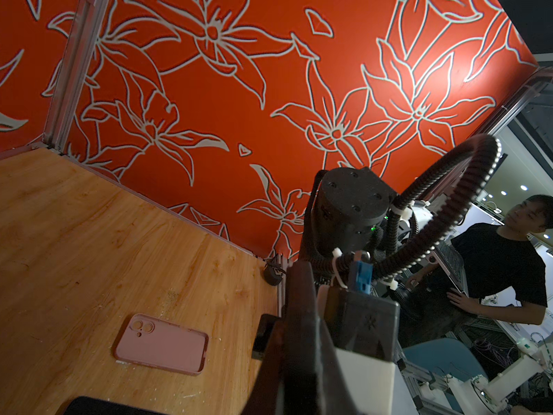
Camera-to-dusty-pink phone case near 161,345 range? 44.5 cm
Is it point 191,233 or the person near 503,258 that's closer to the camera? point 191,233
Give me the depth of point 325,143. 69.2 cm
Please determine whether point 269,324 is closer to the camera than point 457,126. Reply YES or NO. YES
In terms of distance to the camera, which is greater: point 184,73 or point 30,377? point 184,73
